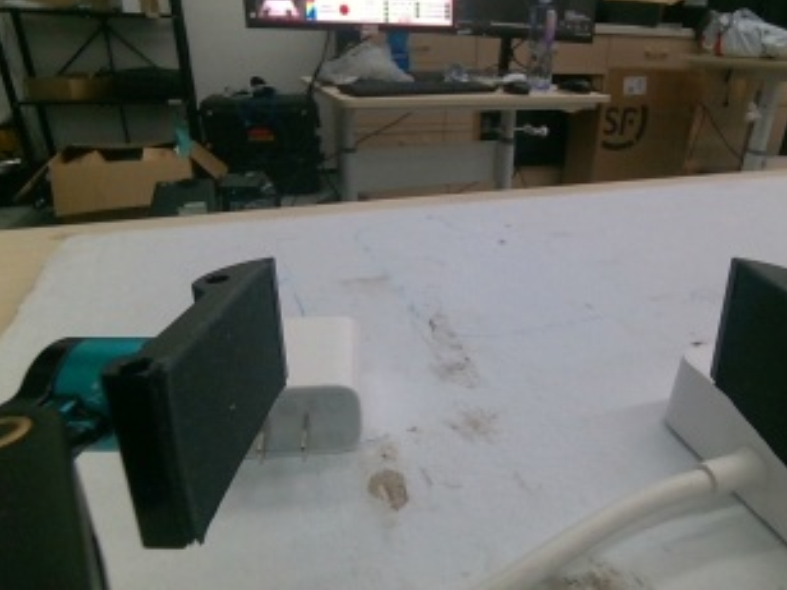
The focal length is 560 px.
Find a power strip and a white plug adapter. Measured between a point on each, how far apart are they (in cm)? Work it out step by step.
Power strip: at (706, 422), depth ≈ 18.6 cm
White plug adapter: at (313, 425), depth ≈ 18.3 cm
Difference in the image plane ≈ 13.2 cm
Depth difference = 18.6 - 18.3 = 0.3 cm
Total distance = √(difference in the image plane² + depth difference²) = √(13.2² + 0.3²) = 13.2 cm
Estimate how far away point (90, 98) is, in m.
2.77
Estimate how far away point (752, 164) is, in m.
2.33
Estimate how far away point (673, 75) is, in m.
2.69
